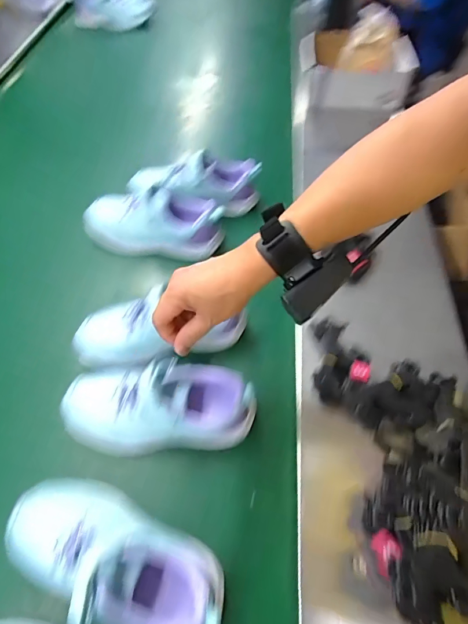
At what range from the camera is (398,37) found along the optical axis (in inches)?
35.65

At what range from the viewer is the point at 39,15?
4.261ft

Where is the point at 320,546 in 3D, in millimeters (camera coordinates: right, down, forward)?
(156, 423, 666)

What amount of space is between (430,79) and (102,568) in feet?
5.769

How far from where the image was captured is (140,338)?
506 millimetres

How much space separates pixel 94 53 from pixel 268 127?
2.818 ft

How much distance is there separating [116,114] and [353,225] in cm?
153.6

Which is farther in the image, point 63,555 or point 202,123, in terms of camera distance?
point 202,123

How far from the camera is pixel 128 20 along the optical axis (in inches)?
48.55

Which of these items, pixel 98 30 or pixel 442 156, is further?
pixel 98 30

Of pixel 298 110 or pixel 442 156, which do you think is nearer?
pixel 442 156

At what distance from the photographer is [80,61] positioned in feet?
4.384

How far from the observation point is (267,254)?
31.3 cm

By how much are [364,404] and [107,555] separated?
332 mm

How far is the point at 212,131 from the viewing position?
0.931m

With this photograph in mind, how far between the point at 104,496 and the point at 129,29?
1440 millimetres

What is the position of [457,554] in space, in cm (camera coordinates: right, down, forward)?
(19.9, 21.7, 33.0)

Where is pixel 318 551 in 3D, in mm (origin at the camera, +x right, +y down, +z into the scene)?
(151, 430, 661)

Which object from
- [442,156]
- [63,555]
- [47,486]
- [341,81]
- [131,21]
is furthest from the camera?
[131,21]

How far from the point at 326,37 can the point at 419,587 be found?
107.9 cm

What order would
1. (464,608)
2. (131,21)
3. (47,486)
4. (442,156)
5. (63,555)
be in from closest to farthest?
(442,156), (464,608), (63,555), (47,486), (131,21)

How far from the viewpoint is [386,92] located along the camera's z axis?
2.789ft

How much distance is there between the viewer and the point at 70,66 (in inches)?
52.78
